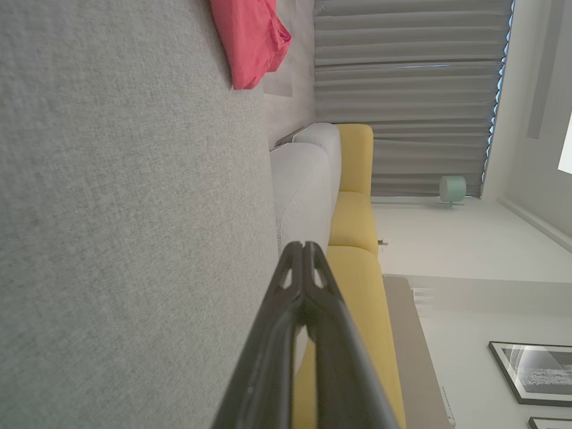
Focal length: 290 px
From the lens, the spot at (346, 97) is about 344 cm away.
The segment joining the spot at (410, 372) and the spot at (349, 41) has a length of 330 cm.
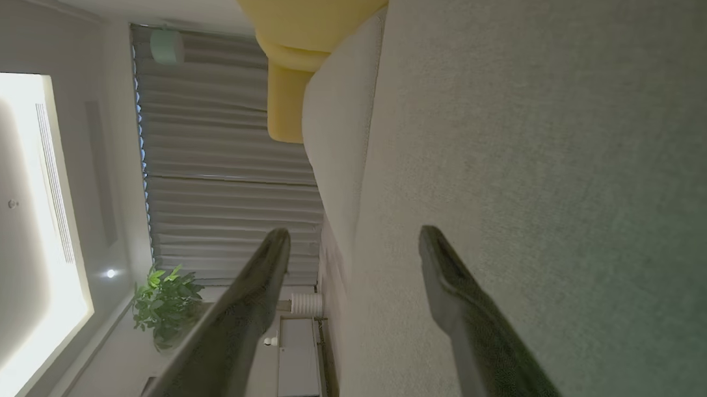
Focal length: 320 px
From the lens, the spot at (44, 297) is about 249 cm away.
The segment joining the spot at (221, 36) and the spot at (44, 297) has a length of 286 cm.
